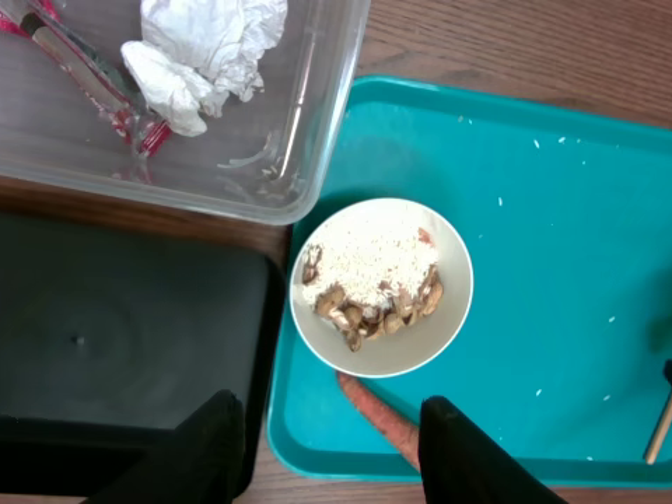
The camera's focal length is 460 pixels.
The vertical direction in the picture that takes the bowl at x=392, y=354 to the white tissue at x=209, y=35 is up.
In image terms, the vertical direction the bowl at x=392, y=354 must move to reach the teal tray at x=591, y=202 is up.
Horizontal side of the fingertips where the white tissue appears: left
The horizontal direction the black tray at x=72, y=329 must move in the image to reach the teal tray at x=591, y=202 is right.
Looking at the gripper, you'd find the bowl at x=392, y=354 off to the right in this shot.
